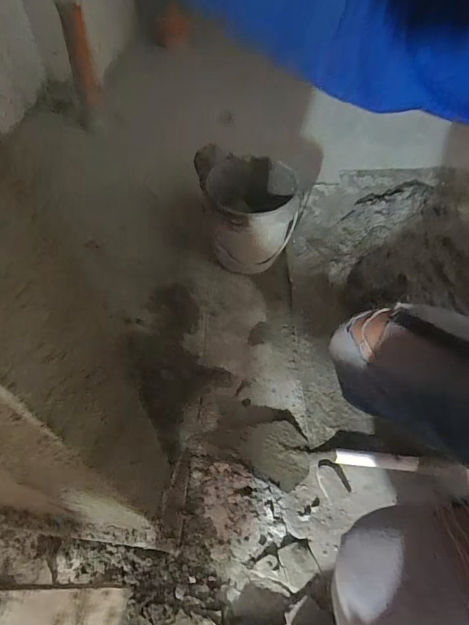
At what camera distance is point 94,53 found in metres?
1.32

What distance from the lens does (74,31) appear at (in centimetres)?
121.9

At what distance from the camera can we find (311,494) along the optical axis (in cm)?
70.7

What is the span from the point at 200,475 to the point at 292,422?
20.1 centimetres

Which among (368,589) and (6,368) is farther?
(368,589)

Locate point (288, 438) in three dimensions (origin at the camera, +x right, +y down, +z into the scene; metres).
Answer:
(0.098, 0.235, 0.753)

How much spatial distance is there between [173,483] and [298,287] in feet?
1.74

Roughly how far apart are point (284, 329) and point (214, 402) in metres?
0.23

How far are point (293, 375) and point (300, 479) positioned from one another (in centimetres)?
20.9

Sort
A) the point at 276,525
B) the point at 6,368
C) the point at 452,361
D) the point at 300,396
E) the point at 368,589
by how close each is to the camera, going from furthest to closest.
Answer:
1. the point at 300,396
2. the point at 276,525
3. the point at 452,361
4. the point at 368,589
5. the point at 6,368

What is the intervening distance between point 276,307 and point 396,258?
0.29m

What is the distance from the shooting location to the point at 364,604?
284 mm

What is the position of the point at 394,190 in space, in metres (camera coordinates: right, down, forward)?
(0.404, -0.305, 1.140)

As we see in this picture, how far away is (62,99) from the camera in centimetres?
146.3

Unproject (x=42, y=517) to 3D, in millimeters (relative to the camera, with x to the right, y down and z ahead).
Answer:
(-334, 357, 656)

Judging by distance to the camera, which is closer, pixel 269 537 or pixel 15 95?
pixel 269 537

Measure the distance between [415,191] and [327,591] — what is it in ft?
3.06

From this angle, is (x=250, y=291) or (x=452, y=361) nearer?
(x=452, y=361)

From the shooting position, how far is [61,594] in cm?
34.4

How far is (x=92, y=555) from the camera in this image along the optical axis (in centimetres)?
63.2

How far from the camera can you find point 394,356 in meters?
0.59

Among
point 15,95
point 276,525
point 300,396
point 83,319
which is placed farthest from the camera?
point 15,95

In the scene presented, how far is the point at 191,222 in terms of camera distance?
3.526 ft
